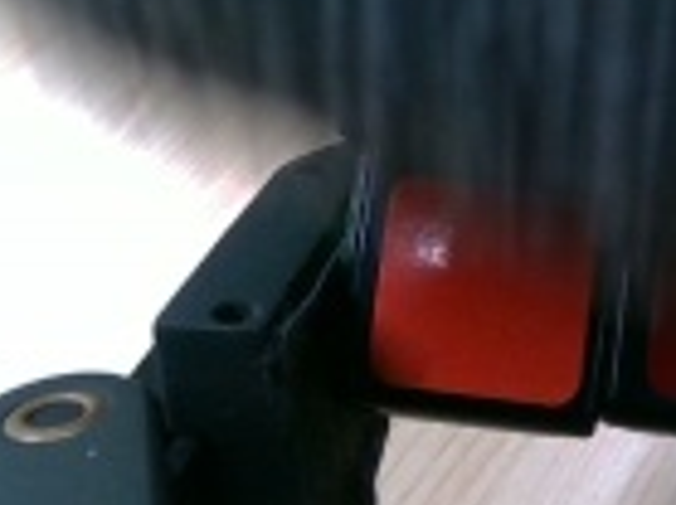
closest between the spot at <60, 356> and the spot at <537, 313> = spot at <537, 313>
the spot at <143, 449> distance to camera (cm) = 7.3
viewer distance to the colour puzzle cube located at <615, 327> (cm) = 8.0
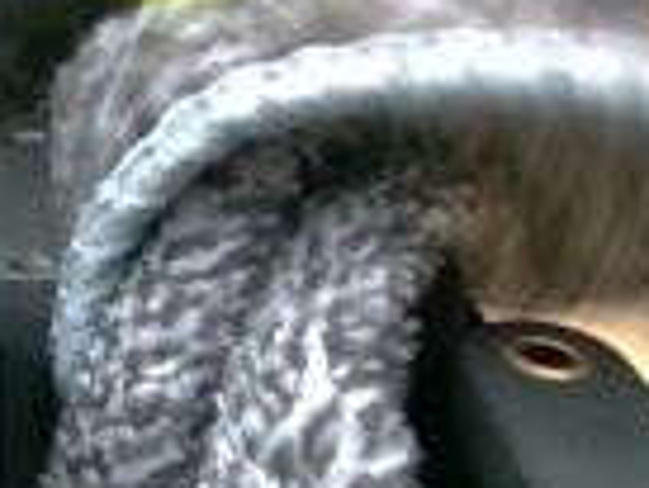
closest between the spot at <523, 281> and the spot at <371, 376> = spot at <371, 376>
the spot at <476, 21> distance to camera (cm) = 7.7
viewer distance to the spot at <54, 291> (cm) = 7.9
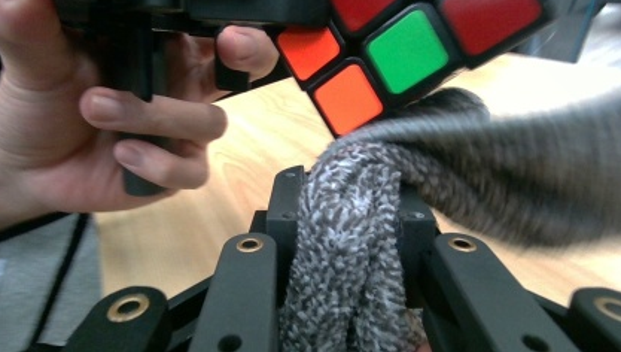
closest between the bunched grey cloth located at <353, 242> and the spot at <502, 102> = bunched grey cloth located at <353, 242>
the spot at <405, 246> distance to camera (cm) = 7.4
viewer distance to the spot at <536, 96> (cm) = 38.1
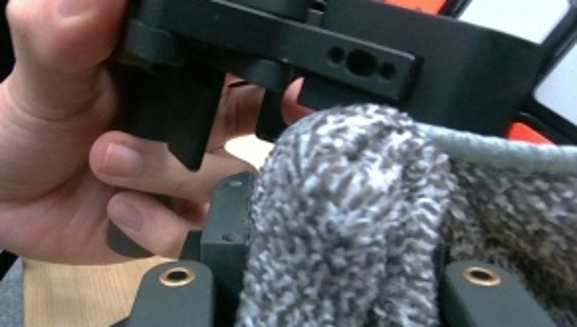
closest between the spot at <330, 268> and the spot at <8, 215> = spot at <330, 268>
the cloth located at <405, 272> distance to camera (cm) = 6.6
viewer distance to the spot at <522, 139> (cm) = 8.4
